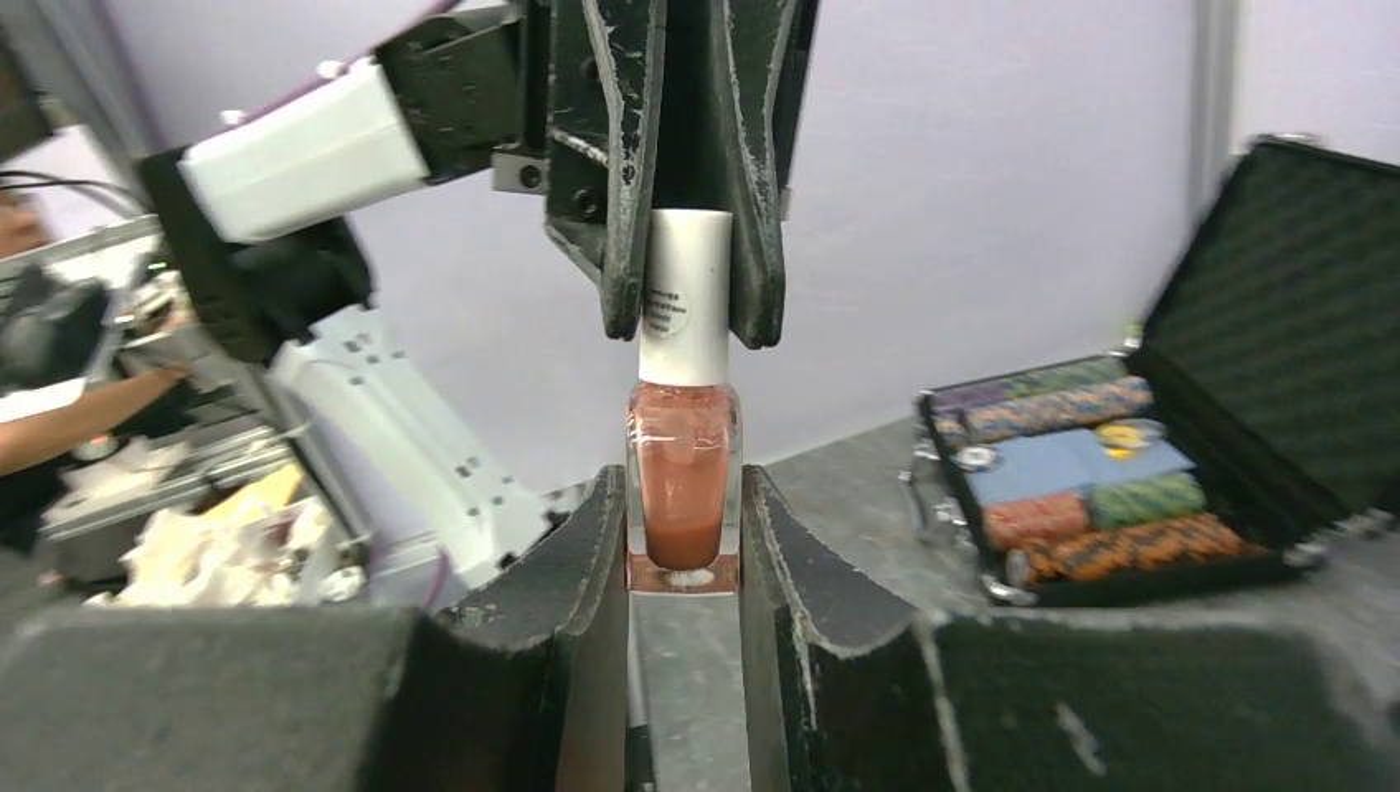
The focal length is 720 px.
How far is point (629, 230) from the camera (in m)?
0.12
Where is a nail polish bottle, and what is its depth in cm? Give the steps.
Pixel: (682, 405)
Edges: (684, 210), (684, 591)
Span in pixels = 591 - 210 = 381 px
Real span ≈ 6.5 cm
Depth = focal length · real span / span in pixels = 720 · 6.5 / 381 = 12.3 cm
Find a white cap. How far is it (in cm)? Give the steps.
Pixel: (682, 337)
Edges: (683, 385), (687, 210)
Span in pixels = √((687 - 683)² + (385 - 210)²) = 175 px
Real span ≈ 3.0 cm
Depth = focal length · real span / span in pixels = 720 · 3.0 / 175 = 12.3 cm
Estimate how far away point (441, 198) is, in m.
0.68
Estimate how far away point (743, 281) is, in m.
0.12
